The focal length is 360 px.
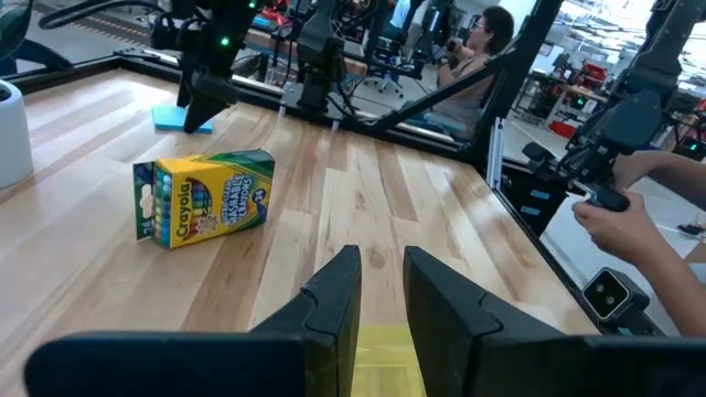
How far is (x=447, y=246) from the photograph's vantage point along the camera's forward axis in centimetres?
45.1

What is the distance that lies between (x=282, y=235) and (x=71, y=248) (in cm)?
17.6

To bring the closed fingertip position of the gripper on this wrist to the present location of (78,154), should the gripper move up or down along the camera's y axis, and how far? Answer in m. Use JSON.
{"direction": "up", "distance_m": 0.071}

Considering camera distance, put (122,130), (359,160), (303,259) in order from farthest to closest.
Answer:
(359,160)
(122,130)
(303,259)

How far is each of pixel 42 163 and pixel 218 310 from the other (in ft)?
0.859

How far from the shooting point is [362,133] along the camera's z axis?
742 mm

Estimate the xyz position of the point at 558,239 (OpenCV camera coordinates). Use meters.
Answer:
(1.563, 0.292, 2.730)

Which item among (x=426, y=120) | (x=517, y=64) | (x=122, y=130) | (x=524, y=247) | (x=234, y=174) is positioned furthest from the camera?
(x=426, y=120)

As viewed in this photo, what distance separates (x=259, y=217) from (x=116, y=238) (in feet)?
0.409

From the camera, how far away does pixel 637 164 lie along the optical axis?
16.61 inches

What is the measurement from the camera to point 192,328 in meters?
0.252

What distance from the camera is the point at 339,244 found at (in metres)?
0.390

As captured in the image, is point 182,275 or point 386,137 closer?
point 182,275

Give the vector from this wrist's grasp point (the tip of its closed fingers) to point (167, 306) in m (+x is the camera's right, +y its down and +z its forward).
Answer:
(-0.149, 0.058, 0.152)

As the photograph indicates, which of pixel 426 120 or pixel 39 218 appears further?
pixel 426 120

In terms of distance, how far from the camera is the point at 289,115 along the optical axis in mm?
709

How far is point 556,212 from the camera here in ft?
2.726

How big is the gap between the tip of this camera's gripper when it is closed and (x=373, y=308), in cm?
22.6

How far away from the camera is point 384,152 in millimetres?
686

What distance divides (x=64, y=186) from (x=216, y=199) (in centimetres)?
15.9

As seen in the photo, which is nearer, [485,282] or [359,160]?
[485,282]

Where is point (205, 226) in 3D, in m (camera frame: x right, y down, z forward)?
(-0.134, 0.022, 0.319)

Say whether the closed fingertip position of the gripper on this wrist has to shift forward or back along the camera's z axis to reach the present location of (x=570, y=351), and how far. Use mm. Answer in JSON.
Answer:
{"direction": "back", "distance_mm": 72}

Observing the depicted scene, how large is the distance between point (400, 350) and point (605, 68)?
515.0 centimetres

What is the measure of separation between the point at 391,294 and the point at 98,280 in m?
0.241

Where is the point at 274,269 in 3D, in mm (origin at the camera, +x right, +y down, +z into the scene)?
(-74, 62, 327)

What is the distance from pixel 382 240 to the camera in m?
0.418
